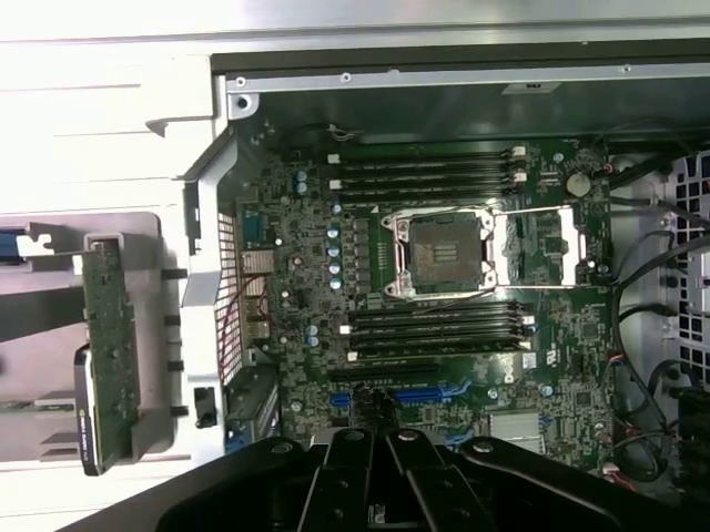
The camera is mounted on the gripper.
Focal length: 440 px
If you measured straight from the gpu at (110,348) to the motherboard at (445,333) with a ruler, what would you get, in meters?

Looks like 0.256 m.

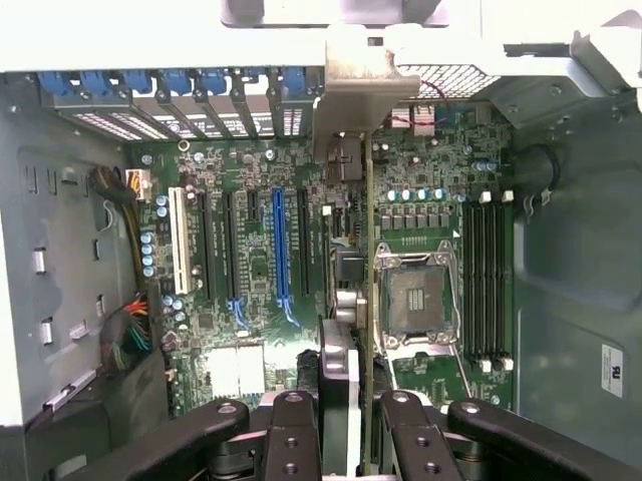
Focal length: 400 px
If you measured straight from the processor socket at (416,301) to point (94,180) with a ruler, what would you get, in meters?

Looks like 0.266 m.

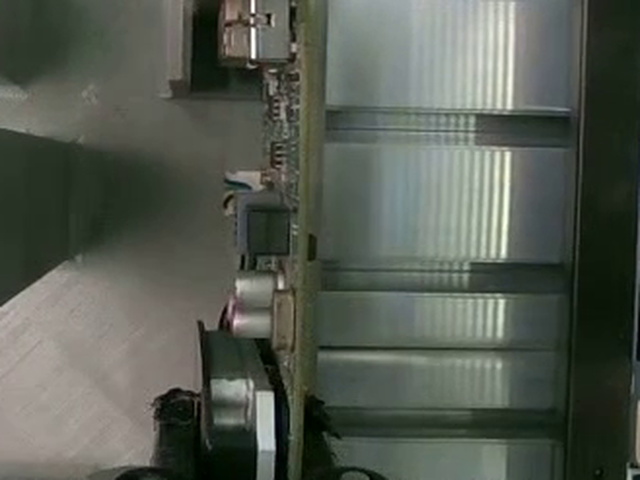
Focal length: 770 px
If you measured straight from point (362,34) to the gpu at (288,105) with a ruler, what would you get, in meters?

Looks like 0.081 m.

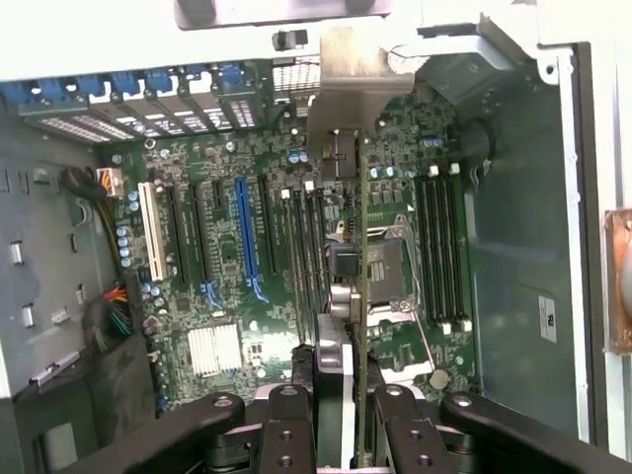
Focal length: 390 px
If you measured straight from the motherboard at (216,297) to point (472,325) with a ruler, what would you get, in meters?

Looks like 0.248 m.

